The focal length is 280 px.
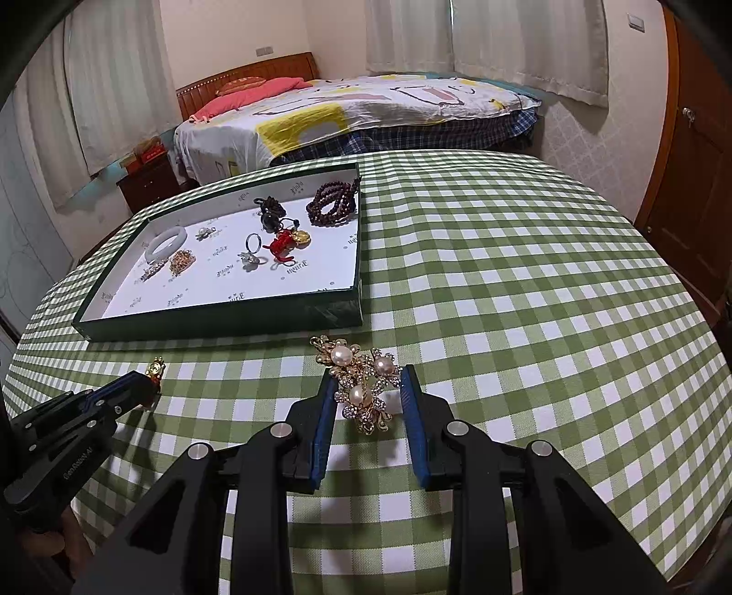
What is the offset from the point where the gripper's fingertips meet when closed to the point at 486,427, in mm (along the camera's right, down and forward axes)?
(61, 28, 1)

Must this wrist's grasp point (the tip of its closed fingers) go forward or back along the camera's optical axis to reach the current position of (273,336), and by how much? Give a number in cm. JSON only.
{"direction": "forward", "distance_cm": 5.8}

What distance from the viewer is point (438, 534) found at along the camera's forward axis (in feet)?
0.317

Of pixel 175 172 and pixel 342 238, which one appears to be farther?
pixel 175 172

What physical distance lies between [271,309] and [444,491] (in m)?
0.142

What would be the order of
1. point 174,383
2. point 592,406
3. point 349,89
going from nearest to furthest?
point 592,406 < point 174,383 < point 349,89

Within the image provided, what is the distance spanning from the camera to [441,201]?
0.949 ft

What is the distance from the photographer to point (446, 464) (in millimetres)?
66

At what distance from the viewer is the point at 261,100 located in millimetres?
1546

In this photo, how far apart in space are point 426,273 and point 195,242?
0.910ft

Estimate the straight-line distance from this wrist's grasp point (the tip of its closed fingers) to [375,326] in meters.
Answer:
0.061

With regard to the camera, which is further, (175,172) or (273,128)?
(175,172)

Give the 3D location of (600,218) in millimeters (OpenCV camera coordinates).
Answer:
(295, -113, 256)

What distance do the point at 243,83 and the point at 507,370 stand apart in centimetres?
249.9

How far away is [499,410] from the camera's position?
13.5 cm

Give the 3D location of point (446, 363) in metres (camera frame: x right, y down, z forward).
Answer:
(0.046, 0.033, 0.161)

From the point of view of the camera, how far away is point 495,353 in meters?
0.160

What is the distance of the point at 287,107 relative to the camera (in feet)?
2.063

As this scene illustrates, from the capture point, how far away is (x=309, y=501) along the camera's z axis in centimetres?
11.4

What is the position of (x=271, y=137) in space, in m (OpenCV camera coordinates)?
(-0.207, -0.354, 0.488)

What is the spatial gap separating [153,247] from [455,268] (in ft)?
1.271

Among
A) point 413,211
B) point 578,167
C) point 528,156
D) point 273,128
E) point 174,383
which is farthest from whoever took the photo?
point 578,167

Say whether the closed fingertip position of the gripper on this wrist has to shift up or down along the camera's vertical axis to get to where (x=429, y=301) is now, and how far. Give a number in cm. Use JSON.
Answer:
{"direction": "up", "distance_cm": 4.0}

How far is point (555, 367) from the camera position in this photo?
0.480ft

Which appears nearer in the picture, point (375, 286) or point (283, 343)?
point (283, 343)

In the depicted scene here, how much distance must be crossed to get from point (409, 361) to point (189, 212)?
1.172ft

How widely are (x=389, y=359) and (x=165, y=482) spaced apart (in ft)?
0.351
